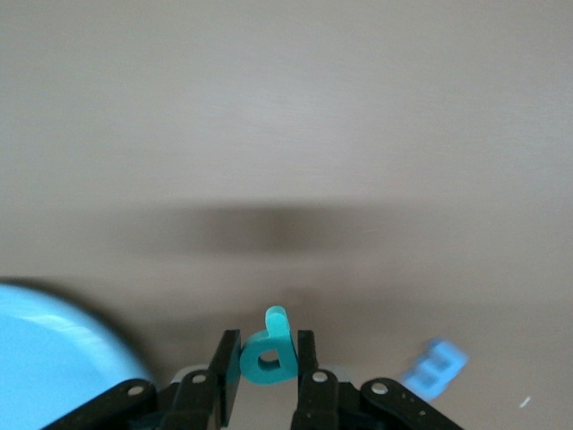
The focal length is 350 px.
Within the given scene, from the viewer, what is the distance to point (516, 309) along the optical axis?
23.1 cm

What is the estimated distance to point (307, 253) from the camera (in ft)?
0.716

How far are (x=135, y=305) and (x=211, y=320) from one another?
0.158 feet

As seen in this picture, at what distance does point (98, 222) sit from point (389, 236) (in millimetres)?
179

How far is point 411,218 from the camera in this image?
219 mm

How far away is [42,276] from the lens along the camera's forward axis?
8.28 inches

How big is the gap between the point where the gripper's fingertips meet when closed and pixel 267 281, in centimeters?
5.9

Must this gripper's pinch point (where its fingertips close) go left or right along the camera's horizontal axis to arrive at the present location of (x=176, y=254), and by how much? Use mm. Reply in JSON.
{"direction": "left", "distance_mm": 59}

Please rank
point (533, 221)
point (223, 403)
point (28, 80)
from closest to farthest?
point (223, 403)
point (28, 80)
point (533, 221)

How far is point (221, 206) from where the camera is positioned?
0.694ft

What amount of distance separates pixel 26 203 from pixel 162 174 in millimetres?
83

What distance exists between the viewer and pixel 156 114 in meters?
0.202

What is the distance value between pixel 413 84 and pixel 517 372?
207mm

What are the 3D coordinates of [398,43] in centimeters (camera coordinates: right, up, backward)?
(6.5, 10.4, -20.4)

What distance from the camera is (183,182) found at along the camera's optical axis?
0.208 metres

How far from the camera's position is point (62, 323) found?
20.4 cm

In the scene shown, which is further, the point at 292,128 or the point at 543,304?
the point at 543,304

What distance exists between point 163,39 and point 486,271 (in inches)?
9.67

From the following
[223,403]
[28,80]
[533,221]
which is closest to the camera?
[223,403]

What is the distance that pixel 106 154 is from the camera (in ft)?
0.669

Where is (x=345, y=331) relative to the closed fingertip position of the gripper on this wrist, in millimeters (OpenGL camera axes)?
(47, -11, -62)

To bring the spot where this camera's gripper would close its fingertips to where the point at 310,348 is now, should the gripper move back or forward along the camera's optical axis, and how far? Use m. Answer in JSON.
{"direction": "back", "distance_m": 0.022}

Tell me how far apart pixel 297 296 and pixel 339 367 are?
0.182ft

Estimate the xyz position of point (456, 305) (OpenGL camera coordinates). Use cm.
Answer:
(11.0, -5.7, -22.8)

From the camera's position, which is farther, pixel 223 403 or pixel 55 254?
pixel 55 254

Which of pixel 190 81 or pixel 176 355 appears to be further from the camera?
pixel 176 355

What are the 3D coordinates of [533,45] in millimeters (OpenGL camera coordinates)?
(148, 105, -209)
